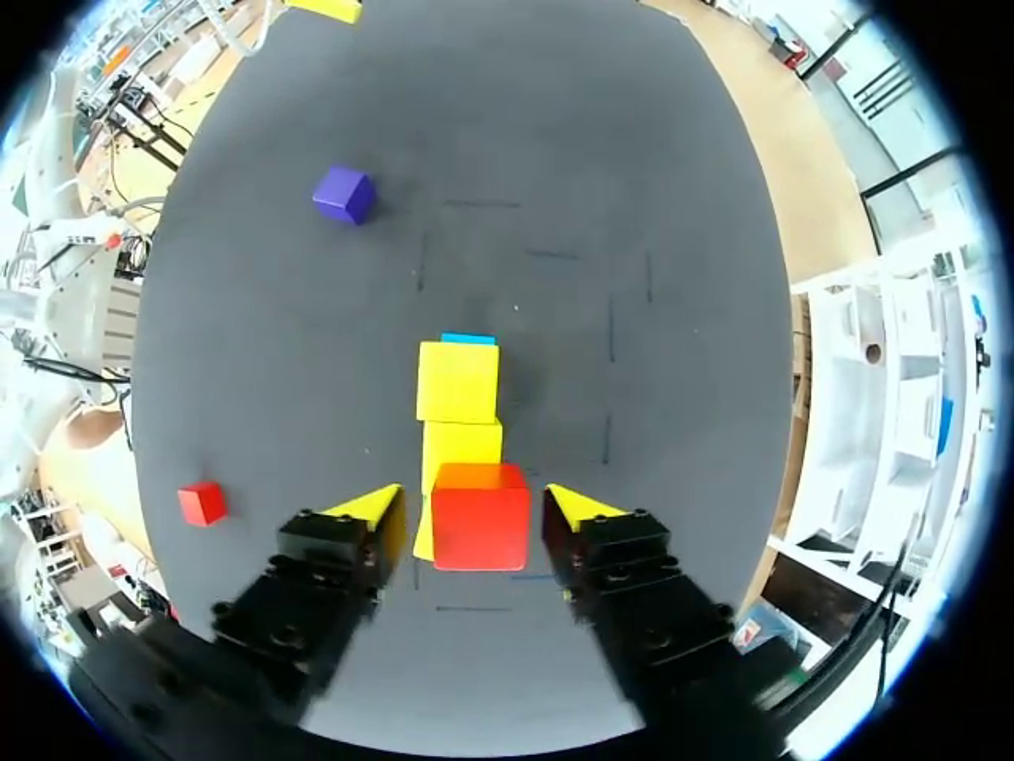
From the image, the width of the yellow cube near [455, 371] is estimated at 3.0 cm.
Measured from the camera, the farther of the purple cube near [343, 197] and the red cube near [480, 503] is the purple cube.
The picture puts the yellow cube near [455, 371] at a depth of 12.6 cm.
